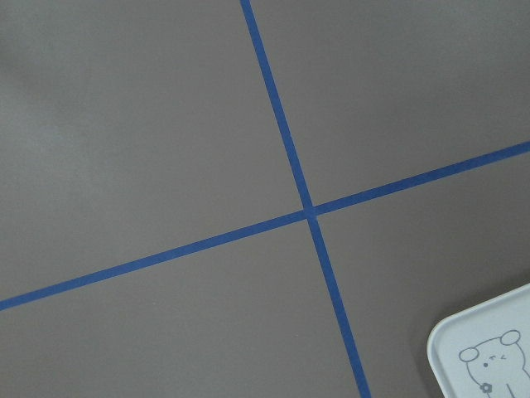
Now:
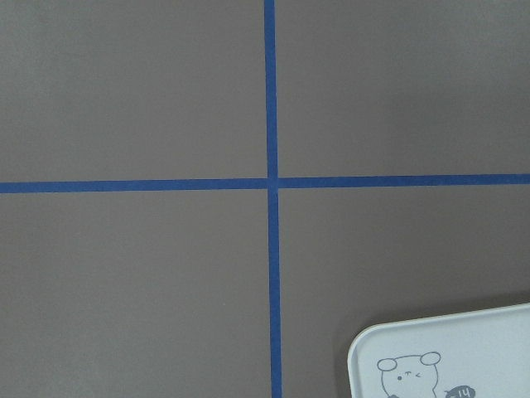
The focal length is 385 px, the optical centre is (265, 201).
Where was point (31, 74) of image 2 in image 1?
[83, 178]
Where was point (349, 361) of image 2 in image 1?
[430, 360]
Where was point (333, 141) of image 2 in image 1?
[353, 160]
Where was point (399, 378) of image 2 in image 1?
[485, 365]
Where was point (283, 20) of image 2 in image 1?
[279, 71]
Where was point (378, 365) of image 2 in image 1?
[461, 357]
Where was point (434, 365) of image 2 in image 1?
[516, 343]
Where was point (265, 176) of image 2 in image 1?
[301, 208]
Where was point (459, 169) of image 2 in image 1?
[478, 151]
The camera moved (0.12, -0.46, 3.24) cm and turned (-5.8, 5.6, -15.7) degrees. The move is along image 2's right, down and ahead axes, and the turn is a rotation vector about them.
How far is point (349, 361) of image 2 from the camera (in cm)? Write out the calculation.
Match in image 1: (430, 360)
Lens distortion: small
Without the rotation = (430, 360) rotated by (5.8, -5.6, 15.7) degrees = (342, 343)
Disparity in y = 343 - 361 = -18 px
Pixels from centre = 343 - 201 = 142 px
Depth = (focal length * move down - pixels from centre * move ahead) / disparity = (385 * (-0.46) - 142 * 3.24) / (-18) = (-177.1 - 460.08) / (-18) = -637.18 / (-18) = 35.4 cm
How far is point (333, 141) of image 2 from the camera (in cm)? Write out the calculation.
Match in image 1: (353, 160)
Lens distortion: small
Without the rotation = (353, 160) rotated by (5.8, -5.6, 15.7) degrees = (328, 142)
Disparity in x = 328 - 333 = -5 px, too small to triangulate
Depth by eye ≈ 36.3 cm
